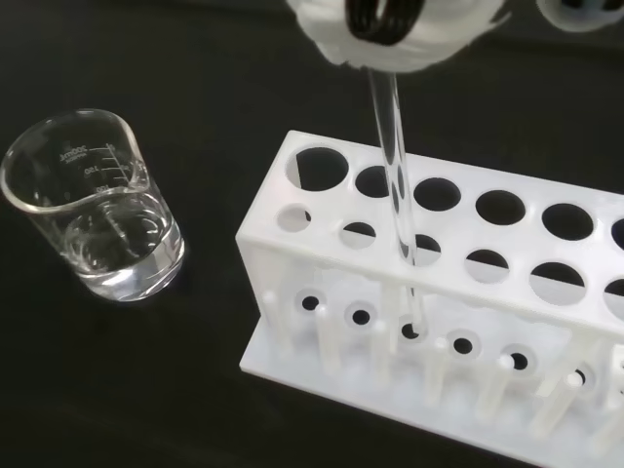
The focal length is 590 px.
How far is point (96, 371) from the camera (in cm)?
33.9
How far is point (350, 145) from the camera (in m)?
0.303
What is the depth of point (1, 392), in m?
0.337
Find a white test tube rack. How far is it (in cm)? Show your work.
Position in the image: (536, 399)
Edges: (415, 425), (465, 166)
Span in the image = √((465 - 415)² + (425 - 166)²) = 264 px
Actual span ≈ 13.4 cm
Distance from the camera = focal length · actual span / span in the image = 590 · 13.4 / 264 = 29.9 cm
